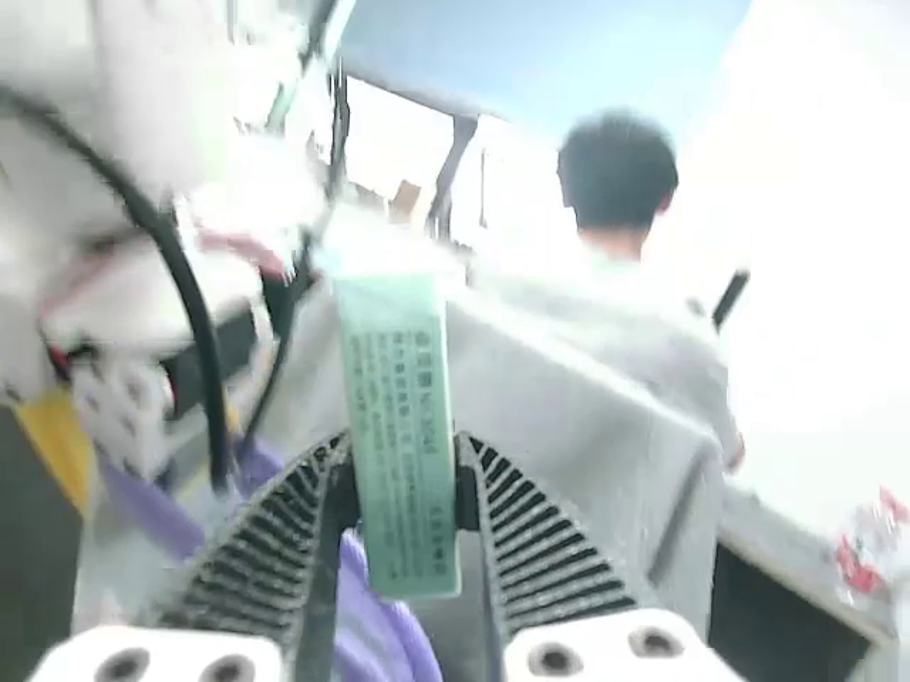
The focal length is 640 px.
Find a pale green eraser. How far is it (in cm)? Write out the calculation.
Position in the image: (390, 313)
Endpoints: (352, 438), (450, 432)
Span in the image = √((450 - 352)² + (438 - 432)²) = 98 px
Physical span ≈ 1.7 cm
Distance = focal length × physical span / span in the image = 640 × 1.7 / 98 = 11.1 cm
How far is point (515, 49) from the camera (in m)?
2.210
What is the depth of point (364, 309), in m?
0.108
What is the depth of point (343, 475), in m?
0.117
